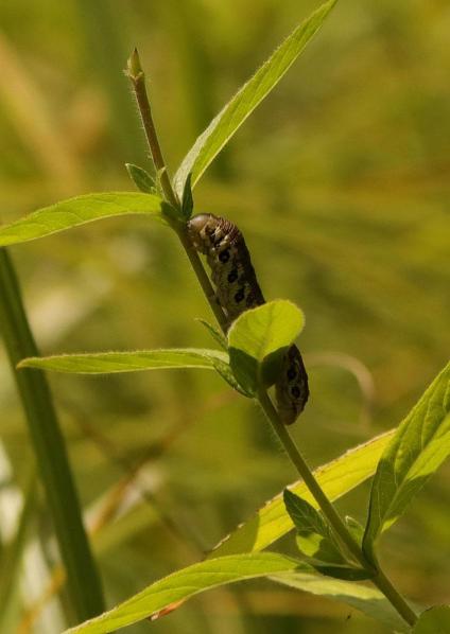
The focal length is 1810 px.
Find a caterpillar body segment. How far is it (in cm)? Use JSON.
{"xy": [243, 299], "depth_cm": 44.3}
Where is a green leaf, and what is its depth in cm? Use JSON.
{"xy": [127, 360], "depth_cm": 41.1}
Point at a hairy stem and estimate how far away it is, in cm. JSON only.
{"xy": [166, 182], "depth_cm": 41.2}
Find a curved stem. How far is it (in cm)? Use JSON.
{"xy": [332, 511], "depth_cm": 40.6}
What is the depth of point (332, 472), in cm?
46.5
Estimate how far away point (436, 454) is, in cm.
41.6
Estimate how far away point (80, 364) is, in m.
0.41
